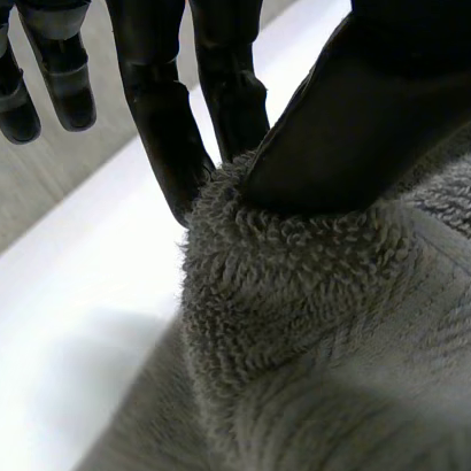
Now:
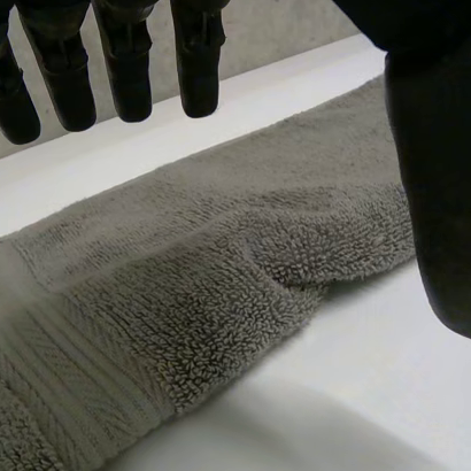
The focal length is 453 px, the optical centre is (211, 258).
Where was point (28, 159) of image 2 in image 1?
[17, 260]
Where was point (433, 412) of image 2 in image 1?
out of view
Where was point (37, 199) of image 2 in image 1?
[59, 312]
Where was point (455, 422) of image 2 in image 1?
out of view
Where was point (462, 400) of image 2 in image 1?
out of view
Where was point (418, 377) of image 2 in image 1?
out of view
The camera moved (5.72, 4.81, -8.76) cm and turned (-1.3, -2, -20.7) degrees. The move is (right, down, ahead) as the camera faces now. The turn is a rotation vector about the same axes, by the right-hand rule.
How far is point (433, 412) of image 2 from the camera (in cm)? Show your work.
Match in image 1: out of view, so can't triangulate
Depth ~ 15.7 cm
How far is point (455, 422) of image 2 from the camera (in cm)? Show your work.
Match in image 1: out of view, so can't triangulate
Depth ~ 15.3 cm
